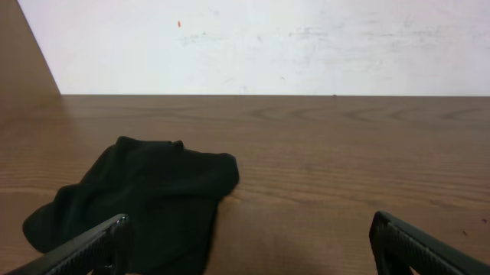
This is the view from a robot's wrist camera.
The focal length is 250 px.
how far in front of the tool tip is the black garment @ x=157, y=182, along the approach
=> Approx. 151 mm.
What's the left-right separation from the fingertips to the black garment?
=> Left by 97 mm.
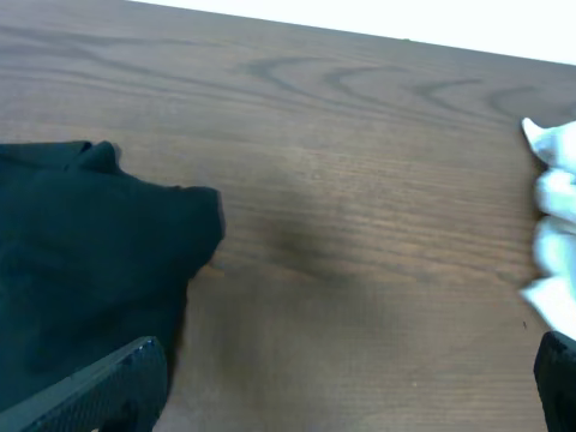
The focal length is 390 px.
how far in front of the tool tip is the black garment @ x=84, y=241, along the approach
=> Approx. 146 mm.
What's the left-right separation from the fingertips to the black garment @ x=84, y=241?
=> Left by 166 mm.
